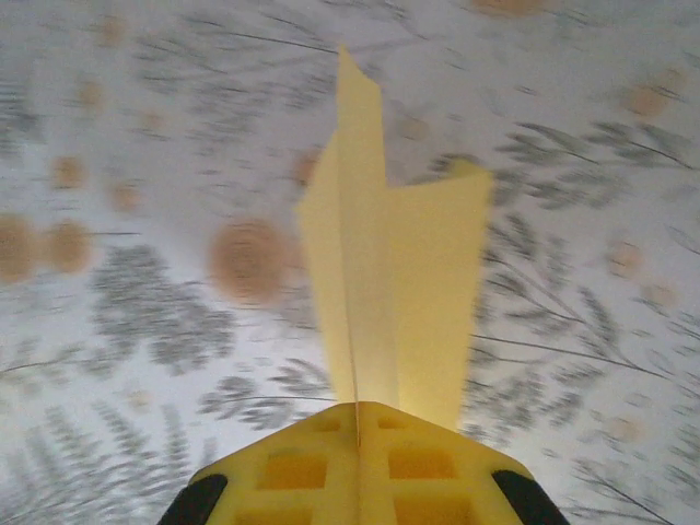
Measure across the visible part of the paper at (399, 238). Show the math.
Physical span ≈ 8.0 cm
Edges: (301, 225), (480, 250)
Span in pixels = √((480 - 301)² + (250 - 225)²) = 181 px
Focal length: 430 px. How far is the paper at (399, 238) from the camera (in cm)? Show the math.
Distance from the camera = focal length · physical span / span in pixels = 430 · 8.0 / 181 = 19.0 cm
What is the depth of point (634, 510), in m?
0.17
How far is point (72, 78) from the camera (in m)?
0.23
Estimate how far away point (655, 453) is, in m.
0.17
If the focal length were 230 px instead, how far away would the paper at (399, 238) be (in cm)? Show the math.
Distance from the camera = focal length · physical span / span in pixels = 230 · 8.0 / 181 = 10.2 cm
